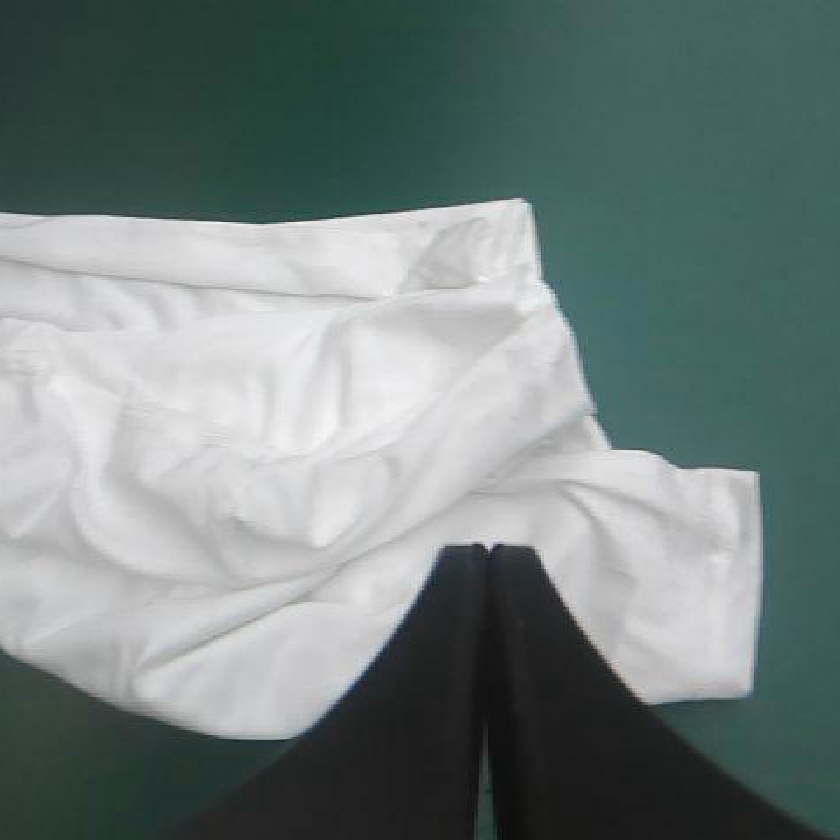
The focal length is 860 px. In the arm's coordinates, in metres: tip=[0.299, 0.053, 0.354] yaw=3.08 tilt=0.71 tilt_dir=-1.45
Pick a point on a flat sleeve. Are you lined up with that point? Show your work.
Flat sleeve: pixel (688, 580)
Spot straight below the gripper: (571, 656)
Offset right in the picture ≈ 0.051 m
Offset up in the picture ≈ 0.031 m
Picture right, in the arm's axes = (cos(yaw), sin(yaw)) = (cos(3.08), sin(3.08)) = (-0.998, 0.062)
Picture up, in the arm's axes = (-sin(yaw), cos(yaw)) = (-0.062, -0.998)
Move = offset right × picture right + offset up × picture up = 0.051 × (-0.998, 0.062) + 0.031 × (-0.062, -0.998) = (-0.053, -0.028) m
Target = tip + move = (0.299, 0.053) + (-0.053, -0.028) = (0.246, 0.025) m
Distance to move = √((-0.053)² + (-0.028)²) = 0.060 m
Lined up (within 0.02 m)? 0.060 ≥ 0.02, so no
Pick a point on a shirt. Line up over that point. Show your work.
Shirt: pixel (270, 455)
Spot straight below the gripper: (571, 656)
Offset right in the picture ≈ -0.138 m
Offset up in the picture ≈ 0.087 m
Picture right, in the arm's axes = (cos(yaw), sin(yaw)) = (cos(3.08), sin(3.08)) = (-0.998, 0.062)
Picture up, in the arm's axes = (-sin(yaw), cos(yaw)) = (-0.062, -0.998)
Move = offset right × picture right + offset up × picture up = -0.138 × (-0.998, 0.062) + 0.087 × (-0.062, -0.998) = (0.132, -0.095) m
Target = tip + move = (0.299, 0.053) + (0.132, -0.095) = (0.431, -0.042) m
Distance to move = √(0.132² + (-0.095)²) = 0.163 m
Lined up to begin with (within 0.02 m)? 0.163 ≥ 0.02, so no
